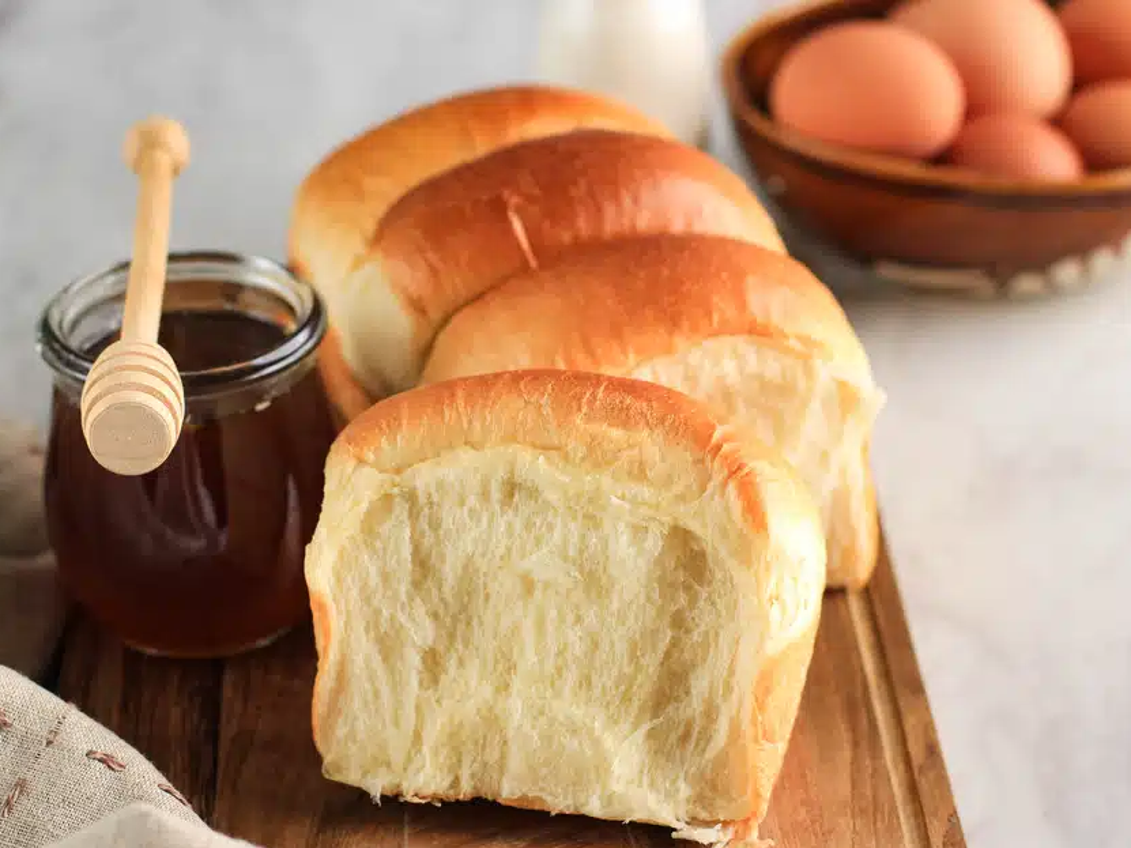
I'm checking: the bread slice near (562, 603) further than 30 centimeters from the camera?
(A) No (B) Yes
Answer:
(B)
Where along the depth axis is the brown egg near (870, 90), counting from the camera?
(A) 74.7 centimeters (B) 37.7 centimeters
Answer:
(A)
Which is farther from the spot the photo was taken from, the jar rim near (193, 271) or the wooden honey dipper?
(A) the wooden honey dipper (B) the jar rim
Answer:
(B)
The glass jar near (219, 464) closer than the spot at (1062, 237)?
(A) Yes (B) No
Answer:
(A)
Who's closer to the camera, the spot at (200, 737) or the spot at (1052, 260)?
(A) the spot at (200, 737) (B) the spot at (1052, 260)
Answer:
(A)
How far into the scene is the spot at (252, 554), counting from the camera?
(A) 98.0 centimeters (B) 57.9 centimeters
Answer:
(B)
Any idea how far the jar rim near (193, 271) is from the bread slice near (562, 603)?
(A) 3.6 centimeters (B) 25.4 centimeters (C) 13.2 centimeters (D) 6.9 centimeters
Answer:
(C)
